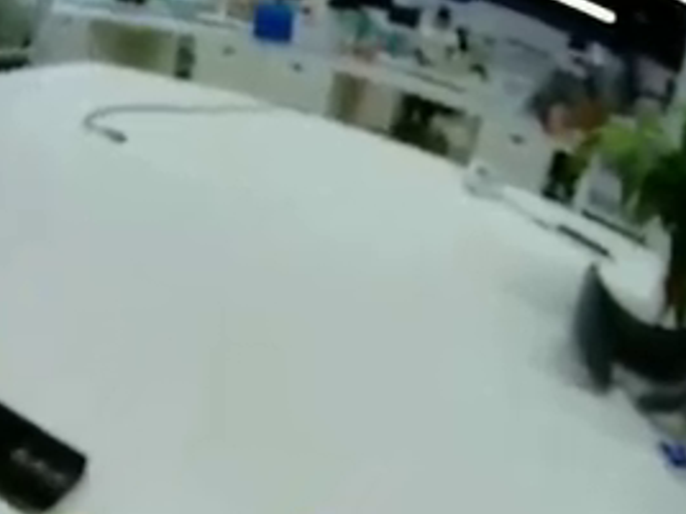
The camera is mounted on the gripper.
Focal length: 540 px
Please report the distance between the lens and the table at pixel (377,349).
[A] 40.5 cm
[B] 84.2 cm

A

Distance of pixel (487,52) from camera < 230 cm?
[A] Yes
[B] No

B

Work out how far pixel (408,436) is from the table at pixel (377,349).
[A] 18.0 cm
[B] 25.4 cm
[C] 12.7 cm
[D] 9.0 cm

D

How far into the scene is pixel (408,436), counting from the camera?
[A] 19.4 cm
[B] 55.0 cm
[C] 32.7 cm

C

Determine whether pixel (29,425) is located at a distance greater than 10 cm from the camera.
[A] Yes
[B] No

A

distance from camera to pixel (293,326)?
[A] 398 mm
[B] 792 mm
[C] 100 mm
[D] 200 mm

A

